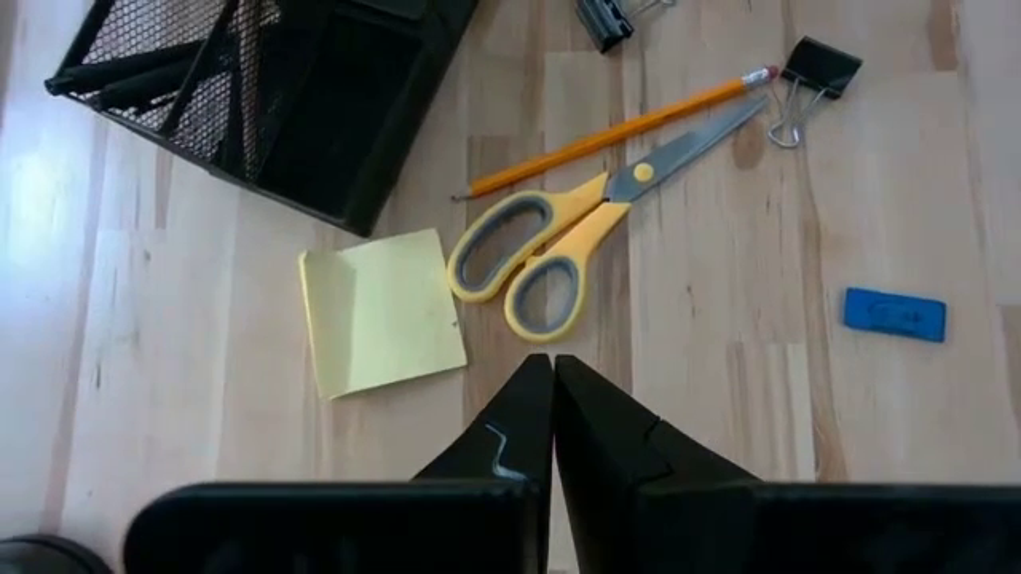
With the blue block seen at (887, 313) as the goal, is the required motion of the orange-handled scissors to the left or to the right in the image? right
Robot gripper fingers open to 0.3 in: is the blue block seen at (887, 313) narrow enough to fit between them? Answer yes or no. no
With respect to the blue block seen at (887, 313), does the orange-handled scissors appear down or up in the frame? up
